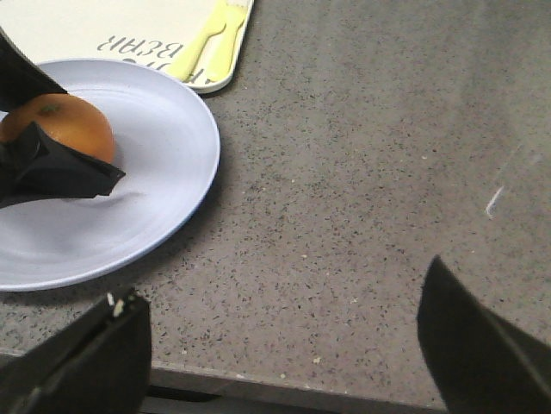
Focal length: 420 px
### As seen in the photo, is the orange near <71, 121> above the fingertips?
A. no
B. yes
B

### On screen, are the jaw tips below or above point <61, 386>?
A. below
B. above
B

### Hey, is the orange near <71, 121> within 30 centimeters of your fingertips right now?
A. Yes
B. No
A

